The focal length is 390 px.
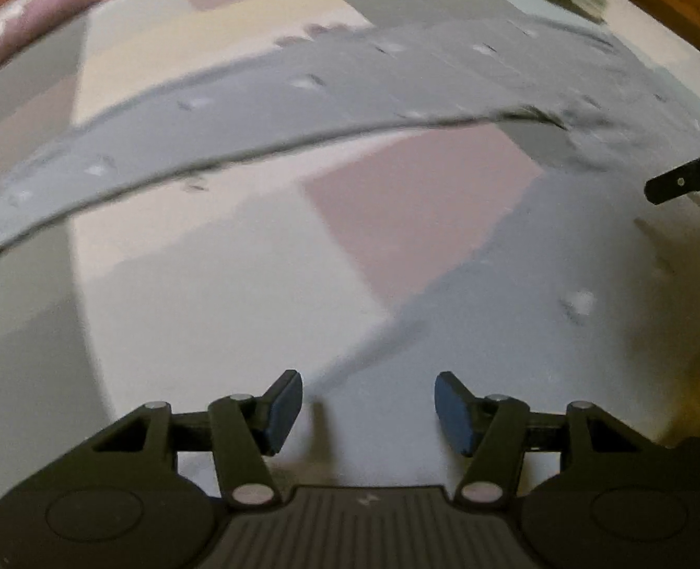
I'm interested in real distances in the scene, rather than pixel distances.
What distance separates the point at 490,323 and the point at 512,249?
55mm

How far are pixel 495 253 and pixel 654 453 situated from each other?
186 millimetres

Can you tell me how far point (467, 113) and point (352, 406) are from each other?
252mm

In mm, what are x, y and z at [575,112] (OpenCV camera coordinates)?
(208, -162, 294)

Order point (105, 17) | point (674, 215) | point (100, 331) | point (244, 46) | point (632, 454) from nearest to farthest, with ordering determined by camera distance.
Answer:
1. point (632, 454)
2. point (100, 331)
3. point (674, 215)
4. point (244, 46)
5. point (105, 17)

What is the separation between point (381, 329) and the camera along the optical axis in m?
0.215

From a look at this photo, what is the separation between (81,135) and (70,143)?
0.014 metres

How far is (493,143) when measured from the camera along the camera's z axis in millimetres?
283

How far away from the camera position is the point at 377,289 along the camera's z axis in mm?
226

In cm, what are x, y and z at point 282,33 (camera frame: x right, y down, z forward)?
(-7.8, -27.7, 36.2)

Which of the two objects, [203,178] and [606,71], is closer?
[203,178]

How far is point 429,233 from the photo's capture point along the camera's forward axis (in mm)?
244

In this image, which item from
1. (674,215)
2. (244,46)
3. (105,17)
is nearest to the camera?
(674,215)

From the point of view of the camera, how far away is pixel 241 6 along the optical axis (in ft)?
1.320

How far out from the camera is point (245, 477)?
6.6 centimetres

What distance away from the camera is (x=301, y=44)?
0.350 metres

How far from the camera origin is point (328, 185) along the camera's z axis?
0.262 meters

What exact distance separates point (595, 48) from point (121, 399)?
639mm

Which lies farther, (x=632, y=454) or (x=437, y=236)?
(x=437, y=236)

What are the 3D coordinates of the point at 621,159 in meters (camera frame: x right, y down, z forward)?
(0.245, -0.115, 0.277)

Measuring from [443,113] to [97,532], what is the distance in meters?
0.336

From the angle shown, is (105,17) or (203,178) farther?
(105,17)

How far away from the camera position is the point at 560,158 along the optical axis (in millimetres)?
274
